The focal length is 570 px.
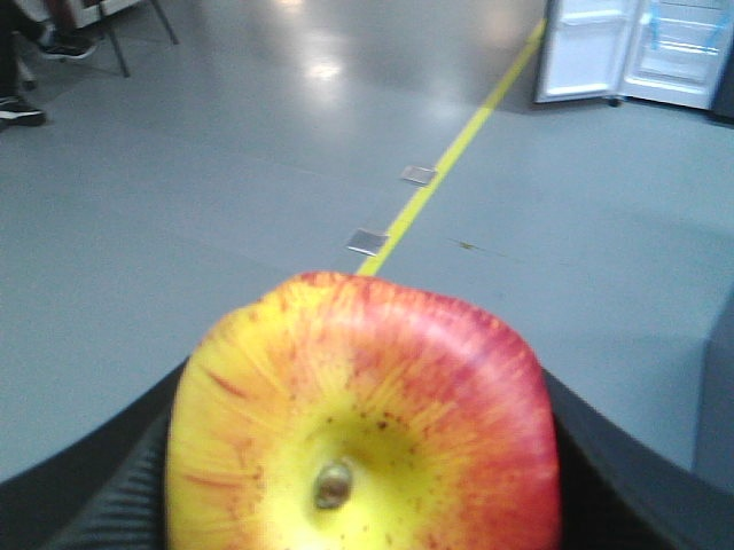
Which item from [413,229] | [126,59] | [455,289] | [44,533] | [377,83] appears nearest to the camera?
[44,533]

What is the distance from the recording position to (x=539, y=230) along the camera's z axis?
194.5 cm

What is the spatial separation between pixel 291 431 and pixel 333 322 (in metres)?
0.02

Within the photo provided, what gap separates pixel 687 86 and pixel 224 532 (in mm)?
2914

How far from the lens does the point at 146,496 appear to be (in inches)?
3.22

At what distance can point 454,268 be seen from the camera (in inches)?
71.66

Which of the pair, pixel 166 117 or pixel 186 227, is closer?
pixel 186 227

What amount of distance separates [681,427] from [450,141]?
56.78 inches

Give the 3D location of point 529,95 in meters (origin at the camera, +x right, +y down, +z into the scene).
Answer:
(0.779, -0.766, 2.689)

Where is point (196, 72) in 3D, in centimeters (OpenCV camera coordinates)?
(-90.1, -99.2, 305.5)

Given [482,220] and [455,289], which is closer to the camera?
[455,289]

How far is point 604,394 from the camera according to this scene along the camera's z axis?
1.45 meters

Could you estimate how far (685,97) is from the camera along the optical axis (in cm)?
249.1

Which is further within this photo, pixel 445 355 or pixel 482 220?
pixel 482 220

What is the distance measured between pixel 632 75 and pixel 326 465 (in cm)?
287.6

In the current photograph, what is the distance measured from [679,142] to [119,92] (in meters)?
2.63

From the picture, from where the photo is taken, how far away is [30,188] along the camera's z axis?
7.513 feet

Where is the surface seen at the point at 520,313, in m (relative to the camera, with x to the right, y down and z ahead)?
(0.457, 0.166, 1.666)

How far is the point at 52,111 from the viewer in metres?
2.78

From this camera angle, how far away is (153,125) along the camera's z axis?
8.679 feet

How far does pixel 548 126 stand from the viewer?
2.46 meters

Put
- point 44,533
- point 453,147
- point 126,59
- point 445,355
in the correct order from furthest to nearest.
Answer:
point 126,59, point 453,147, point 445,355, point 44,533

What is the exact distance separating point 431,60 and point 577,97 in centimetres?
85.9
